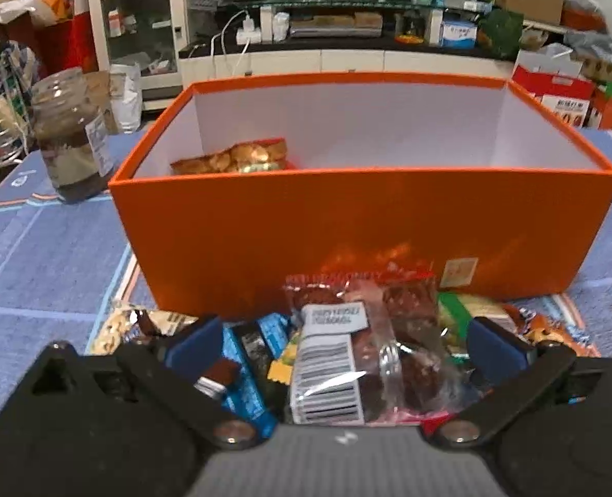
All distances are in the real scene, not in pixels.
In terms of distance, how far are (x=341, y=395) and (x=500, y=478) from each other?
0.270 ft

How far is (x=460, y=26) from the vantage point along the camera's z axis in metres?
1.223

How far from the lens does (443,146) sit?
13.02 inches

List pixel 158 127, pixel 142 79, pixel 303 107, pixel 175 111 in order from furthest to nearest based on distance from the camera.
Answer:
pixel 142 79
pixel 303 107
pixel 175 111
pixel 158 127

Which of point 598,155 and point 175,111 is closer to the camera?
point 598,155

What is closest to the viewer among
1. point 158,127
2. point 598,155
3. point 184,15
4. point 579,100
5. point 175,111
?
point 598,155

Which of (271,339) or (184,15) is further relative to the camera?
(184,15)

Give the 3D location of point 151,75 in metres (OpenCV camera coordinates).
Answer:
(-0.698, -0.743, 1.476)

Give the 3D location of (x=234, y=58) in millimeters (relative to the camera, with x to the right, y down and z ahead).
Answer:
(-296, -728, 1349)

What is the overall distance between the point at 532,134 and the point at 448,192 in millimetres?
156

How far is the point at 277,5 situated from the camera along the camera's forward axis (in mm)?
1293

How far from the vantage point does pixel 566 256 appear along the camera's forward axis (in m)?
0.208

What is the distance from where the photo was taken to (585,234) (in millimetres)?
195

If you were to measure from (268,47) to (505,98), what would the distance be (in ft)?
4.082

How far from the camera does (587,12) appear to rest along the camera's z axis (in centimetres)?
111.0

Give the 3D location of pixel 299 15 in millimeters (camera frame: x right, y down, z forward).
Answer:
(-51, -942, 1364)

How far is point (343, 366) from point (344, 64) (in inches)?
56.07

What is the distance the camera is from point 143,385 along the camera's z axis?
2.96 inches

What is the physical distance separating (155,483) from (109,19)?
6.195ft

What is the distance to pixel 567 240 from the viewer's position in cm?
19.8

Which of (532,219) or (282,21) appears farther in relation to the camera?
(282,21)

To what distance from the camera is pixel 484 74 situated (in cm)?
129.6

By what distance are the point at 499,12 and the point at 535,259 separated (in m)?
1.429
